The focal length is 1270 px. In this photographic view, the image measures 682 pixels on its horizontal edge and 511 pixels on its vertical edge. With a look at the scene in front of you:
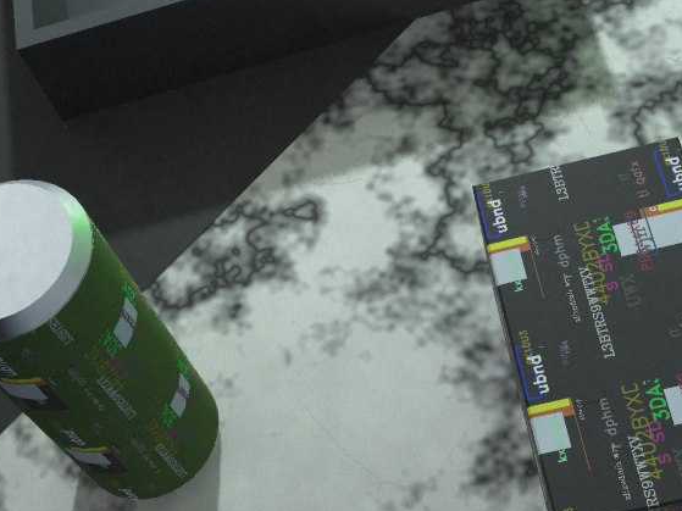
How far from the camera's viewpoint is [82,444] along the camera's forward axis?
15.93 inches

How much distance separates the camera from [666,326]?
0.368 meters

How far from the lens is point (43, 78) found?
0.529m

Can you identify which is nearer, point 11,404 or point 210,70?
point 11,404

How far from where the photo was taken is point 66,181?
0.536m

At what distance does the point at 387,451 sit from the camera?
0.443 meters

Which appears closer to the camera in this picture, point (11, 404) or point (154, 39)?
point (11, 404)

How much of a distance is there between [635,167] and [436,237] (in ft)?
0.346

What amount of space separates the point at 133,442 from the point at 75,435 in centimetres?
2.0

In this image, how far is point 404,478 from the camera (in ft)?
1.434

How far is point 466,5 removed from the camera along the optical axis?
0.541 metres

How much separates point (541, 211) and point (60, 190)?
14.7 centimetres

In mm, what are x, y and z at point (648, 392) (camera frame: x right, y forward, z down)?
(87, 358, 39)

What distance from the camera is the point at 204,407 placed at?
442mm

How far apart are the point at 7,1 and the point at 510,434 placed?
32.5 centimetres

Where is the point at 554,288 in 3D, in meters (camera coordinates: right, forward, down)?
(0.064, 0.381, 0.010)
